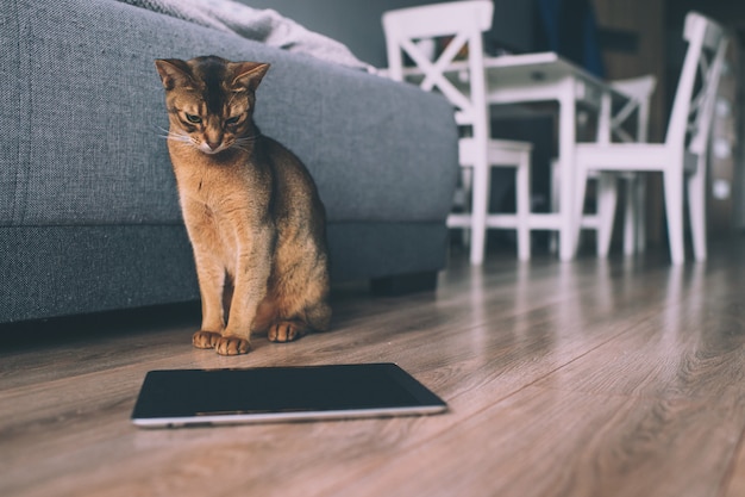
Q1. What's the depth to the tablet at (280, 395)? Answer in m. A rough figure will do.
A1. The tablet at (280, 395) appears at a camera distance of 0.88m.

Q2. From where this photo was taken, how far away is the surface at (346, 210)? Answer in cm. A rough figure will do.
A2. The estimated depth of the surface at (346, 210) from the camera is 123cm.

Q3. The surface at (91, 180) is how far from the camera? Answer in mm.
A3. Measured from the camera, the surface at (91, 180) is 1011mm away.

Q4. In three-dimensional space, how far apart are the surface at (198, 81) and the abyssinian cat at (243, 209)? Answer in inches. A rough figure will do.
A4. The surface at (198, 81) and the abyssinian cat at (243, 209) are 5in apart.

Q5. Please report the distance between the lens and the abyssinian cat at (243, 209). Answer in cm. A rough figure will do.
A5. Looking through the camera, the abyssinian cat at (243, 209) is about 100cm away.

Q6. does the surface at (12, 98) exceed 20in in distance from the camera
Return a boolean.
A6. true

